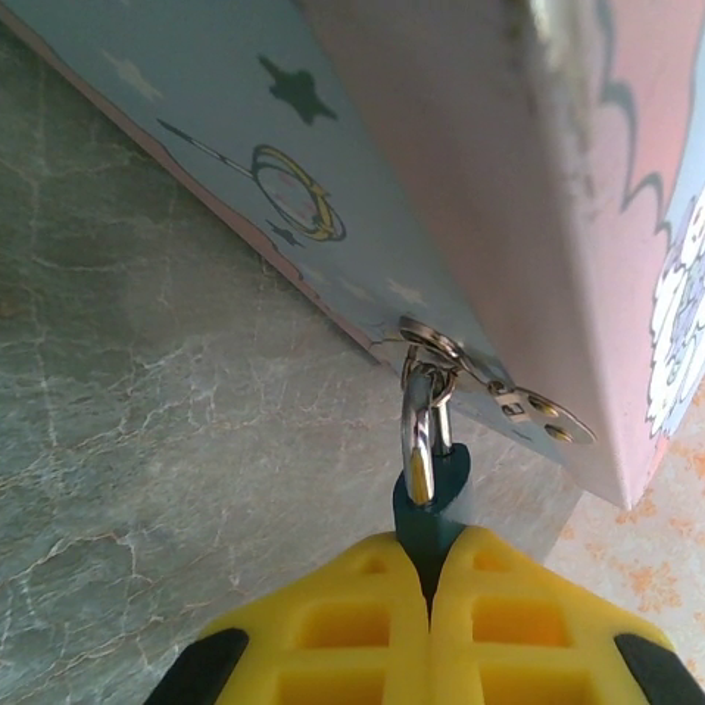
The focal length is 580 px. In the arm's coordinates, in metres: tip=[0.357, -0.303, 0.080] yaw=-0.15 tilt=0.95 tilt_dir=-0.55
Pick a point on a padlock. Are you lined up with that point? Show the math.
Padlock: at (424, 507)
Where the gripper would land if it went straight down: (187, 388)
Error right in the image: about 0.002 m
Error up in the image: about 0.016 m (measured in the arm's xy plane; from this camera angle, the point appears below the landing spot)
Image right, in the arm's axes = (cos(yaw), sin(yaw)) = (cos(-0.15), sin(-0.15)) = (0.989, -0.149)
Image up, in the arm's axes = (-sin(yaw), cos(yaw)) = (0.149, 0.989)
Move = error right * image right + error up * image up = 0.002 * (0.989, -0.149) + 0.016 * (0.149, 0.989) = (0.004, 0.016) m
Goal = tip + move = (0.357, -0.303) + (0.004, 0.016) = (0.361, -0.287) m
Distance to move = sqrt(0.004^2 + 0.016^2) = 0.016 m
Lined up (within 0.02 m)? 0.016 < 0.02, so yes
